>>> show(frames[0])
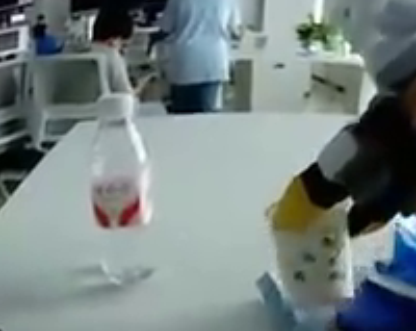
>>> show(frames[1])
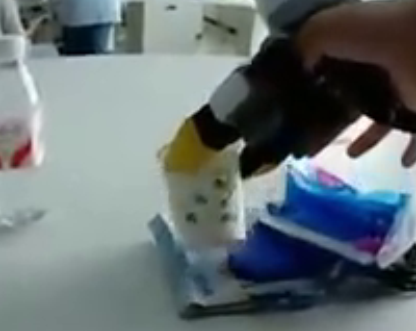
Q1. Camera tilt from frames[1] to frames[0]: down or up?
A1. Up.

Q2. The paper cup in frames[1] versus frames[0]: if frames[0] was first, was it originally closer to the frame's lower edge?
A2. Yes.

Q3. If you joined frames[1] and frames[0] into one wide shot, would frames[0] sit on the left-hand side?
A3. Yes.

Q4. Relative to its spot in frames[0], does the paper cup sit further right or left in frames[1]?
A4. Left.

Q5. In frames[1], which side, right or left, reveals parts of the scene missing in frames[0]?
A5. Right.

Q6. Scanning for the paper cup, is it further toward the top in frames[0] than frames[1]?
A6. No.

